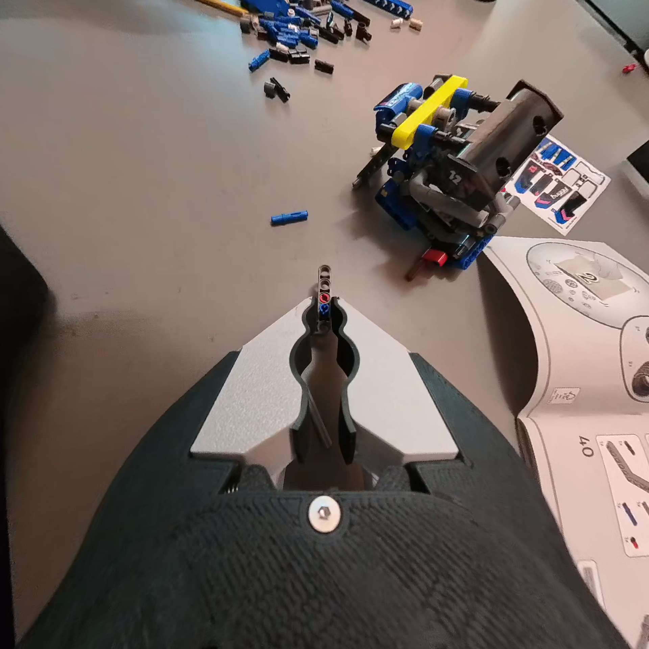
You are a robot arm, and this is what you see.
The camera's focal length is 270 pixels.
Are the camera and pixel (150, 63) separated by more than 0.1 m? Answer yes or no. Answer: Yes
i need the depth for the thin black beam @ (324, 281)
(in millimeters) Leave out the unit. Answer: 150
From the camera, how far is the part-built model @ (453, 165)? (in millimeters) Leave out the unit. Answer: 118
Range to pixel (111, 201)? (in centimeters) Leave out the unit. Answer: 16.9
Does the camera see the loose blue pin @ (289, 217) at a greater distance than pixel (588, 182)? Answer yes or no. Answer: No
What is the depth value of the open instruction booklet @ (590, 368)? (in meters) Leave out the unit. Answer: 0.142
